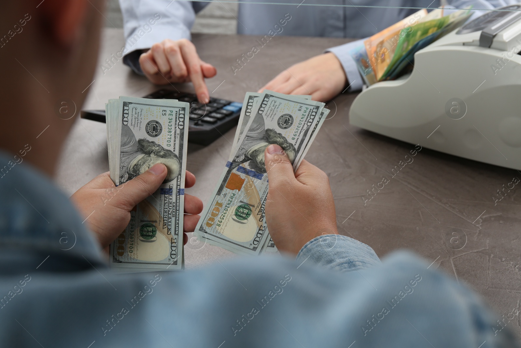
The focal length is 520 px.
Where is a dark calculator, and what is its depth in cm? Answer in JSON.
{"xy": [198, 115], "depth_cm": 58.3}
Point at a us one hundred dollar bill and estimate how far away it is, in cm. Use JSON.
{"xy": [132, 159], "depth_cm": 48.1}
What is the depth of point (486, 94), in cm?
47.9
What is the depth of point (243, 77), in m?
0.699
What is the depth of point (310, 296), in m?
0.229
